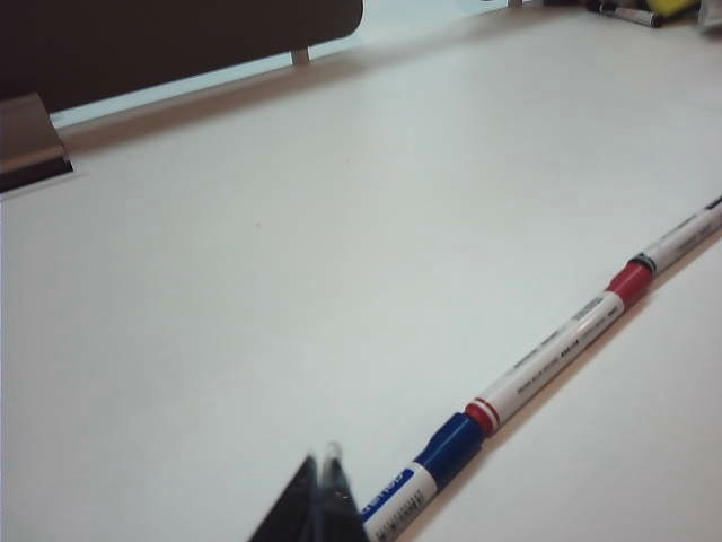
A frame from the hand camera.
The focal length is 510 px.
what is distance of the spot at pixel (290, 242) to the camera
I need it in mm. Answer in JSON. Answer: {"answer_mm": 370}
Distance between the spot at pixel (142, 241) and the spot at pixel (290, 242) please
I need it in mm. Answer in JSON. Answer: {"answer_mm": 116}
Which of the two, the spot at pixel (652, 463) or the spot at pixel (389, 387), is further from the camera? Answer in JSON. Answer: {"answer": "spot at pixel (389, 387)"}
